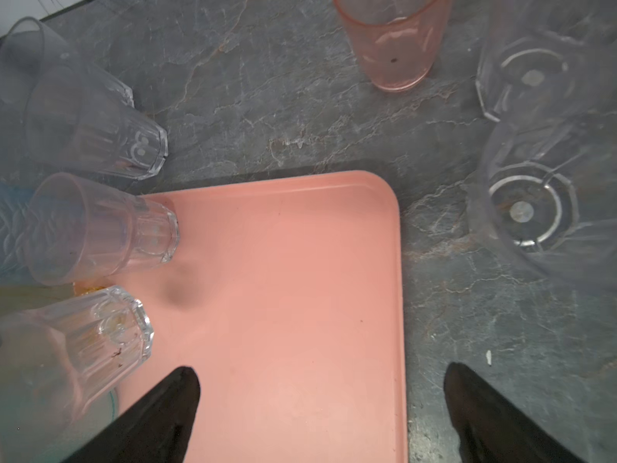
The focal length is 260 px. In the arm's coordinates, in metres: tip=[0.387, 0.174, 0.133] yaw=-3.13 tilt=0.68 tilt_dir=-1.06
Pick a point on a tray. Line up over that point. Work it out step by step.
Tray: pixel (273, 303)
Spot straight below the gripper: (372, 315)
Gap right in the image ≈ -0.089 m
Gap up in the image ≈ 0.005 m
Image right, in the arm's axes = (cos(yaw), sin(yaw)) = (cos(-3.13), sin(-3.13)) = (-1.000, -0.012)
Image up, in the arm's axes = (-sin(yaw), cos(yaw)) = (0.012, -1.000)
Move = gap right × image right + gap up × image up = -0.089 × (-1.000, -0.012) + 0.005 × (0.012, -1.000) = (0.089, -0.004) m
Target = tip + move = (0.387, 0.174) + (0.089, -0.004) = (0.476, 0.170) m
Length of the move = √(0.089² + (-0.004)²) = 0.089 m
Lined up before moving (within 0.02 m)? 0.089 ≥ 0.02, so no
